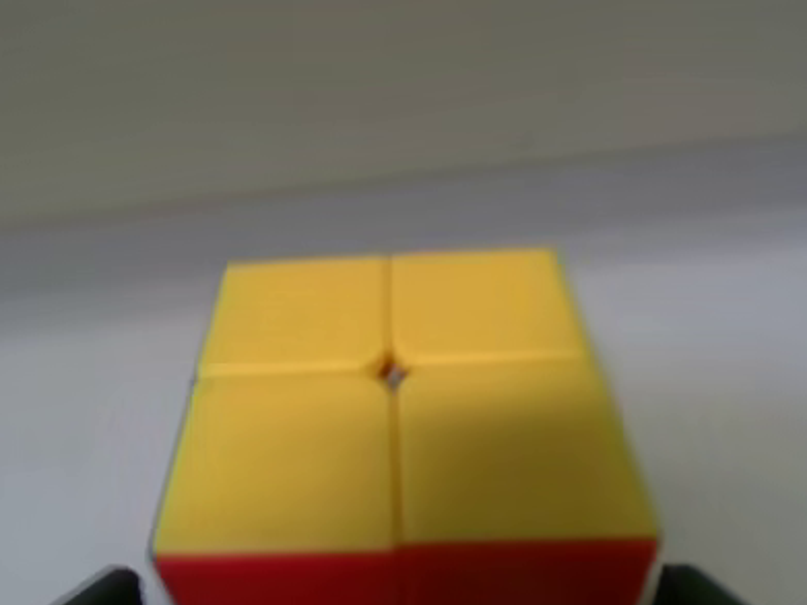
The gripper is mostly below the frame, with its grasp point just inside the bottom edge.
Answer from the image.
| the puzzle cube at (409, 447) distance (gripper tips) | 2.5 cm |
